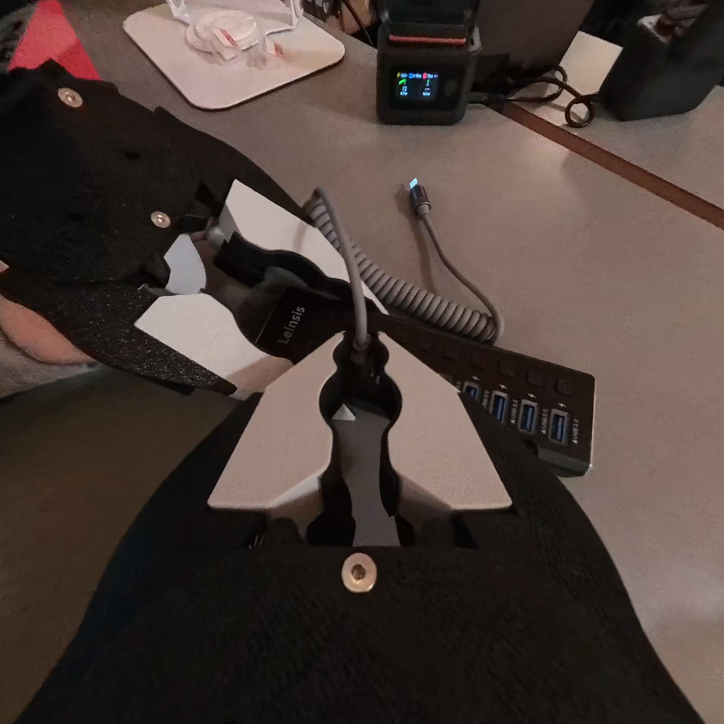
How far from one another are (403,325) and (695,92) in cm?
32.8

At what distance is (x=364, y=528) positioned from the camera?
14.4 centimetres

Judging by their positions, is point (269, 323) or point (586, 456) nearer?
point (586, 456)

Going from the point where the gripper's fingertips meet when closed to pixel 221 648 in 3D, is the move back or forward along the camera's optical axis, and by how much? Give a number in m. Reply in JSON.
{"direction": "back", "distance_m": 0.111}

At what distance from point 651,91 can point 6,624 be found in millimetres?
511

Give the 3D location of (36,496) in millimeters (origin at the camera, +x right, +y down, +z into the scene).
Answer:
(-161, 66, 150)

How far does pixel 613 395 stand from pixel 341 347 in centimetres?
15.6

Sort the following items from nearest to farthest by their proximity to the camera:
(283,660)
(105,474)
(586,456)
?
(283,660) → (586,456) → (105,474)

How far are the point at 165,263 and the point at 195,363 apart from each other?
0.123ft

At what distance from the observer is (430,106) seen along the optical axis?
0.249 meters

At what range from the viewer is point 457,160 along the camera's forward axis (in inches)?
9.69

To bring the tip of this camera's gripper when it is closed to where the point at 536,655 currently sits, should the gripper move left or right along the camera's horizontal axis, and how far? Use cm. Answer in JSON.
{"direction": "right", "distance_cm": 2.4}

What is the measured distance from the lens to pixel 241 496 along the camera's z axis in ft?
0.218

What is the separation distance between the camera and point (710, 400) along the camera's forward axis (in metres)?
0.166

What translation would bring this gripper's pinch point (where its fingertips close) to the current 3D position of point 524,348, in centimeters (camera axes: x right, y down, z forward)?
(9.6, 0.6, 2.7)

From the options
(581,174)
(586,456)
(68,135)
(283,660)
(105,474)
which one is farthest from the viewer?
(581,174)

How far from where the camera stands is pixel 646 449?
0.514ft

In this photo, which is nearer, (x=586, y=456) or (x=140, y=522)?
(x=140, y=522)

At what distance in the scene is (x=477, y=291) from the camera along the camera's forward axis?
17.4cm

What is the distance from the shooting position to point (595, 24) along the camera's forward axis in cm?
123.2

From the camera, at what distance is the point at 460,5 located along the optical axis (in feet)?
0.762

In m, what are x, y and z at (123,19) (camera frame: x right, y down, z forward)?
(-0.274, -0.395, 0.350)

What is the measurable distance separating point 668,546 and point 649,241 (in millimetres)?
192

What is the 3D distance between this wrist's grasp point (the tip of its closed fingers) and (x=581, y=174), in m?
0.234

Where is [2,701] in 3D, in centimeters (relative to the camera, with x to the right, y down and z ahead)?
(-14.2, 13.5, 12.0)

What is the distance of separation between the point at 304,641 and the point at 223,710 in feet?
0.036

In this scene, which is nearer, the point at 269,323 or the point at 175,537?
the point at 175,537
